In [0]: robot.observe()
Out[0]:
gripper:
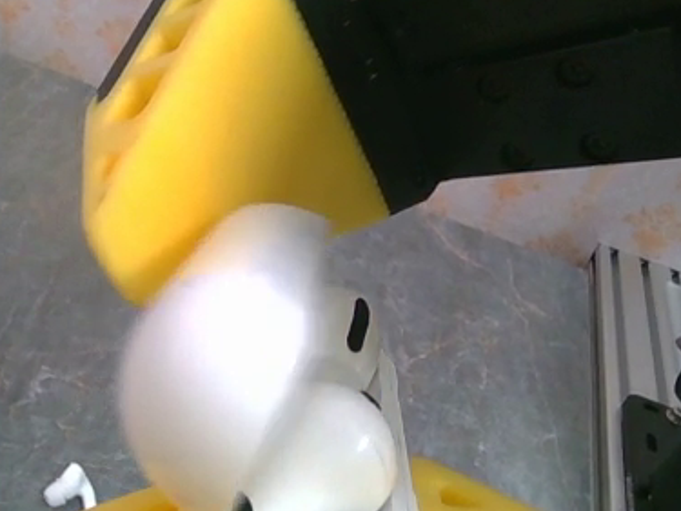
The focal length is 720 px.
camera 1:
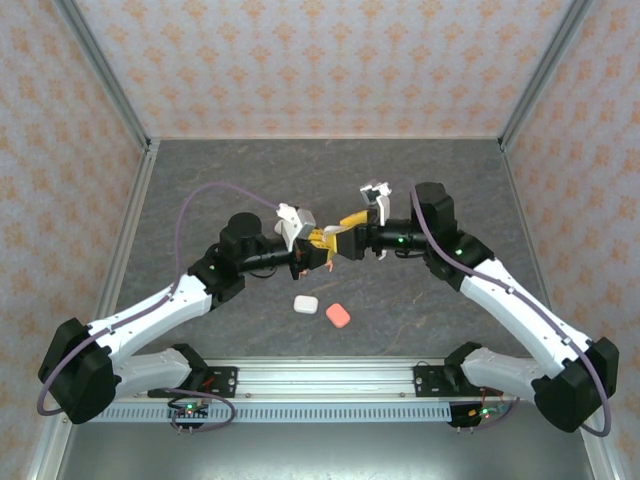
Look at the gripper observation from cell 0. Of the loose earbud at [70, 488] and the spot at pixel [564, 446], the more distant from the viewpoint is the spot at pixel [564, 446].
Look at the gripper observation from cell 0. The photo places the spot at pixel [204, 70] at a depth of 0.105 meters.
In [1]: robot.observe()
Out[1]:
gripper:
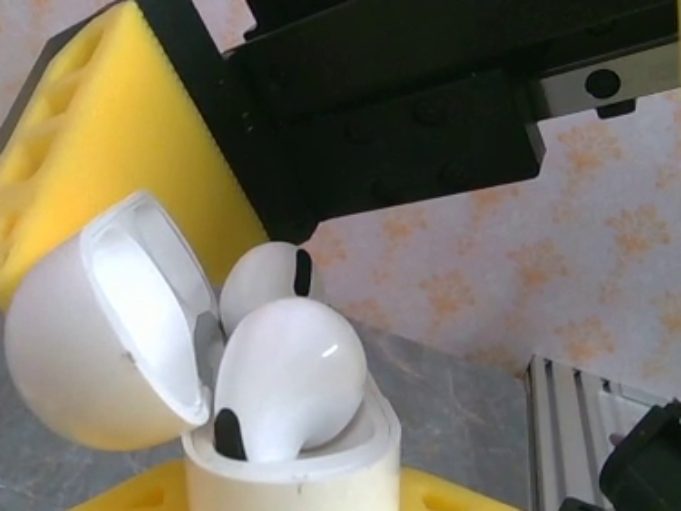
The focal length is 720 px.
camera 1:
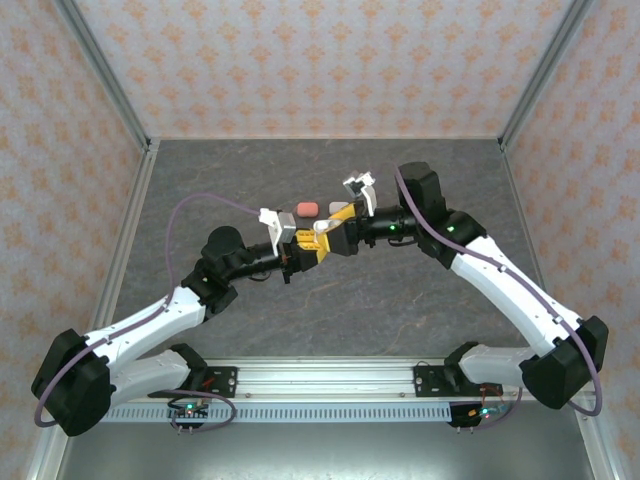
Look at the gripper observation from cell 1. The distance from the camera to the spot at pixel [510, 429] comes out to 0.623 meters.
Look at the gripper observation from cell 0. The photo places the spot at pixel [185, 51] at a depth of 0.104 meters.
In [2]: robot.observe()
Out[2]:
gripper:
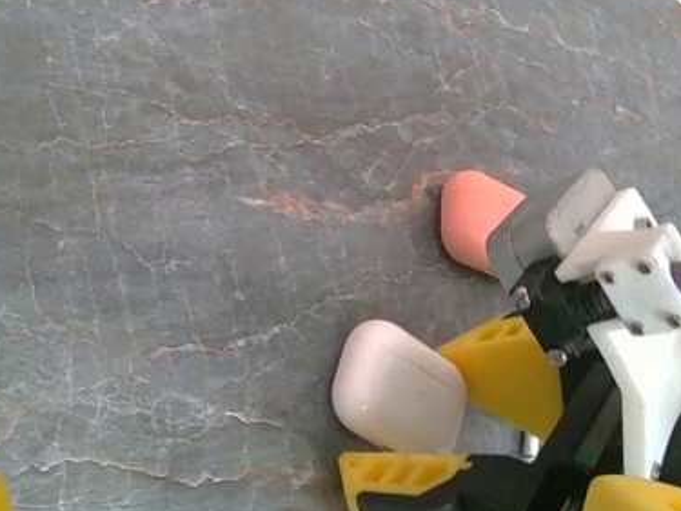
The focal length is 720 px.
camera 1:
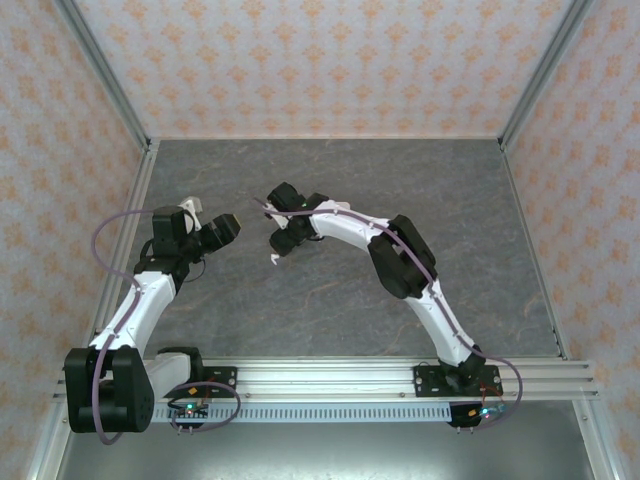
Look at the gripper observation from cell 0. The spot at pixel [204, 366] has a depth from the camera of 0.056 meters.
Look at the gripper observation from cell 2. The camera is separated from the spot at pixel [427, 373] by 0.278 meters.
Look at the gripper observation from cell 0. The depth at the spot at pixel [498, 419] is 0.487 meters.
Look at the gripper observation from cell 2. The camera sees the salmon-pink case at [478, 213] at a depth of 0.325 meters.
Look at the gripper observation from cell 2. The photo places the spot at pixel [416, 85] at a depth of 0.349 meters.
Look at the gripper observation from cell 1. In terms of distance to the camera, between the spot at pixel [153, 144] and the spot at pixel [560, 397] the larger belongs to the spot at pixel [560, 397].
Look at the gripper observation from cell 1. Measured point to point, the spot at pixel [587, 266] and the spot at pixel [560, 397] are 0.128 meters apart.
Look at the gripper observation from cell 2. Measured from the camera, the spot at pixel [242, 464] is 0.241 meters away.
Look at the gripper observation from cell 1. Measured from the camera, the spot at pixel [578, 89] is 0.137 meters away.
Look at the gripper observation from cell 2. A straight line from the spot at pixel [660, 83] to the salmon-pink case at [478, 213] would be 0.293 meters long.
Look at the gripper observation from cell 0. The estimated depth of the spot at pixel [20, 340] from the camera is 0.428 meters.
